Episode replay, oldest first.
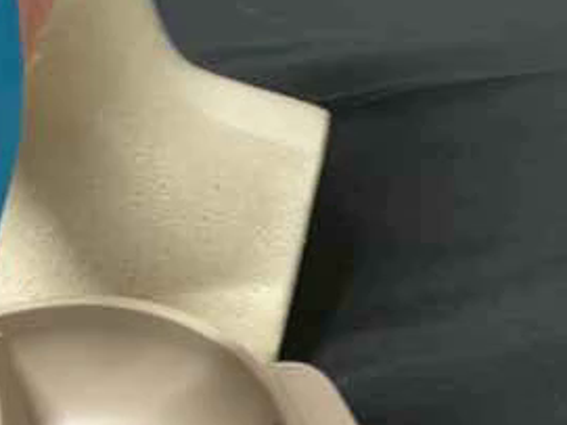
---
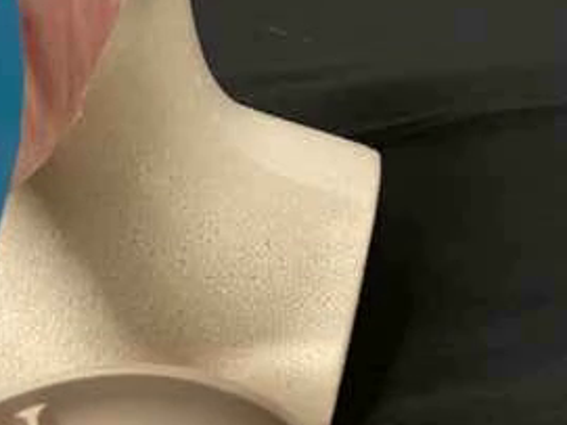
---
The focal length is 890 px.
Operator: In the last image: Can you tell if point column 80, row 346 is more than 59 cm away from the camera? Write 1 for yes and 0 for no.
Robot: 0
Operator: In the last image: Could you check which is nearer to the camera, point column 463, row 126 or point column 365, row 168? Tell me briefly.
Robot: The nearer one is point column 365, row 168.
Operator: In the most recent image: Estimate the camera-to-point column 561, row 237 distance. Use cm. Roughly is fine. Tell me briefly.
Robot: 42 cm from the camera.
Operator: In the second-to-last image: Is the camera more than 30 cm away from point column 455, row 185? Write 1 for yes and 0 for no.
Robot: 1
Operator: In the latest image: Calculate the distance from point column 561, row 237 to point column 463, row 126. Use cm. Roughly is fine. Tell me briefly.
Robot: My estimate is 11 cm.
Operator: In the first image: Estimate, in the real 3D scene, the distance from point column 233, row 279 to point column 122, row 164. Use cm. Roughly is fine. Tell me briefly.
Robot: About 6 cm apart.
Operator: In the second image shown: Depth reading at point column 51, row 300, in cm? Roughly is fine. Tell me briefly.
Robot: 34 cm.
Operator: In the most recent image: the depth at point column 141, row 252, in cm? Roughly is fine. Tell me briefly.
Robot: Roughly 33 cm from the viewpoint.
